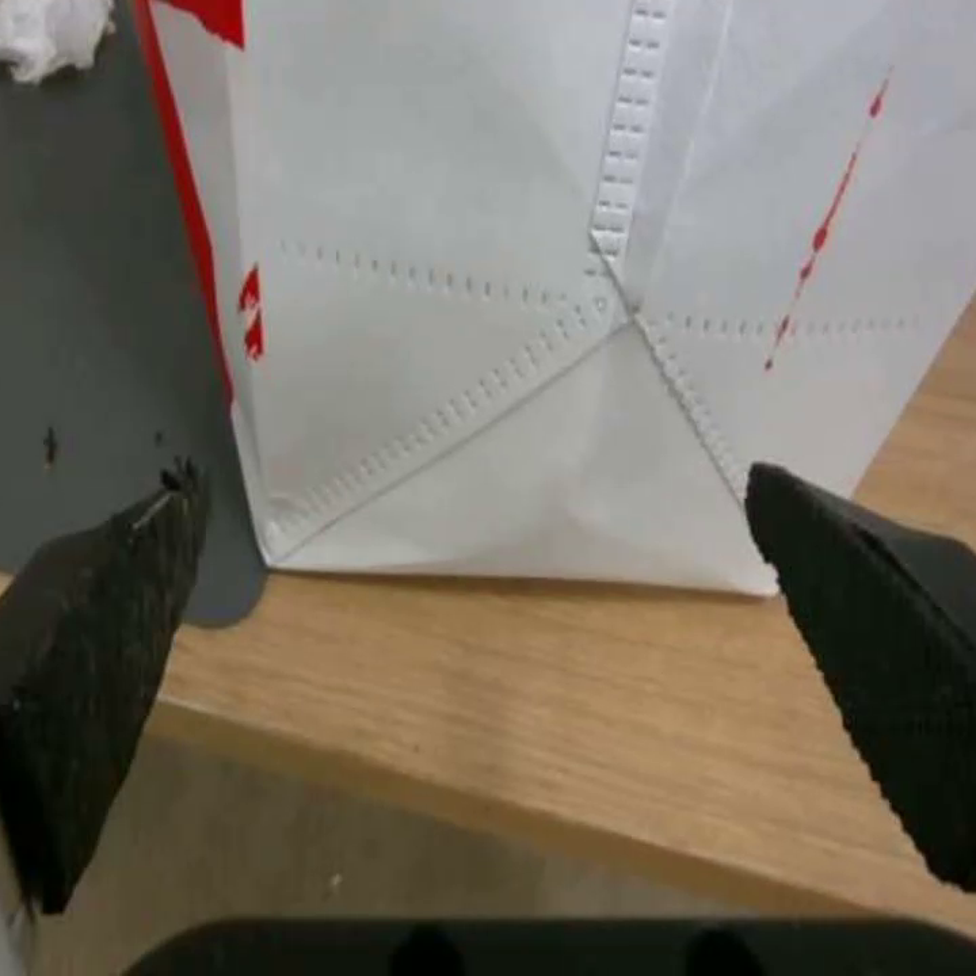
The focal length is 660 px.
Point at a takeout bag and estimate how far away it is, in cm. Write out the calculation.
Pixel: (544, 273)
Opposite edges: (218, 298), (969, 298)
Apparent size = 969 − 218 = 751 px
Actual size ≈ 21.2 cm
Distance = focal length × actual size / apparent size = 660 × 21.2 / 751 = 18.6 cm
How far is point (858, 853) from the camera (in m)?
0.21
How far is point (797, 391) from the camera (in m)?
0.19
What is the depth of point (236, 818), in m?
0.93
